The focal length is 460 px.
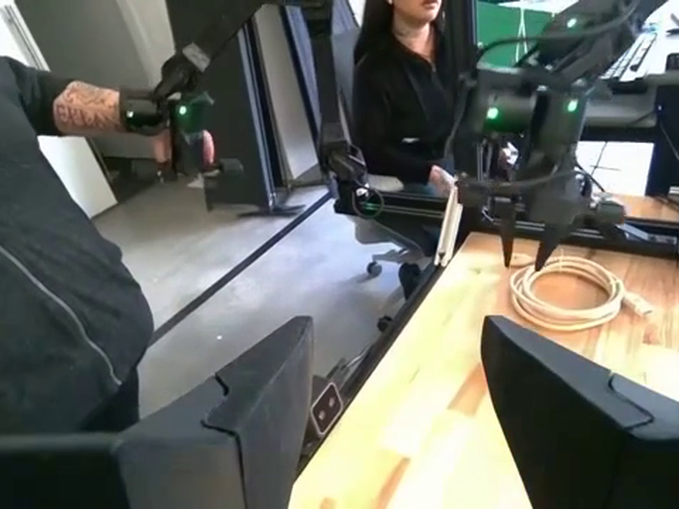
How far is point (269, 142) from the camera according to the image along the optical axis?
2.992 meters

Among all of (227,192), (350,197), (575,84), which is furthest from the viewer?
(227,192)

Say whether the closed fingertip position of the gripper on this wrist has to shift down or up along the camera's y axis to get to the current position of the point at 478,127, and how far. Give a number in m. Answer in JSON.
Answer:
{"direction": "up", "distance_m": 0.148}

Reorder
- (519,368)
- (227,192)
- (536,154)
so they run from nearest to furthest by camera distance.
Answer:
(519,368), (536,154), (227,192)

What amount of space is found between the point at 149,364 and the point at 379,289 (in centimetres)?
107.6

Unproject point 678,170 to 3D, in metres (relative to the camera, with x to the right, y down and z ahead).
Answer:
(0.692, -0.172, 0.897)

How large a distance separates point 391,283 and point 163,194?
239.3cm

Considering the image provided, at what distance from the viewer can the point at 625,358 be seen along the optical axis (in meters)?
0.499

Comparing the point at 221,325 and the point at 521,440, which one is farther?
the point at 221,325

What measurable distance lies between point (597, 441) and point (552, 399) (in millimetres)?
12

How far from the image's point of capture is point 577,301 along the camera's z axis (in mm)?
589

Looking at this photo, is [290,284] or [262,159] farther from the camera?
[262,159]

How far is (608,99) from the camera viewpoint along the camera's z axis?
0.994 meters

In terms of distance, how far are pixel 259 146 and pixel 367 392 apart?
8.342 feet

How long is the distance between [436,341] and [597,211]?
24.3 centimetres

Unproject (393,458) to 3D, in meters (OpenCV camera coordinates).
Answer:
(0.055, 0.206, 0.459)

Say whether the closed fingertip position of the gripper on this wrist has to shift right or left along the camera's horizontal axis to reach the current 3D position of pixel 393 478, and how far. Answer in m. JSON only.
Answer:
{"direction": "right", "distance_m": 0.038}

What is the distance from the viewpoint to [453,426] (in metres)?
0.475

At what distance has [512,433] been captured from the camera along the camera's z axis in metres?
0.089

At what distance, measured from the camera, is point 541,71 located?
1.439ft

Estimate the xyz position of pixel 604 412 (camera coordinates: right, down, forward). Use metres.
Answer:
(0.036, 0.022, 0.061)

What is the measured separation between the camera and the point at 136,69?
309.8 cm

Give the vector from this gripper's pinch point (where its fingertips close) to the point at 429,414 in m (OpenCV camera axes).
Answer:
(0.082, 0.156, 0.384)

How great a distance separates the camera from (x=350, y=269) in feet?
7.662

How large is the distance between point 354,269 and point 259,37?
1.475 m

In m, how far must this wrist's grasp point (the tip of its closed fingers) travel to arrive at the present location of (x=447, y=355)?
0.476
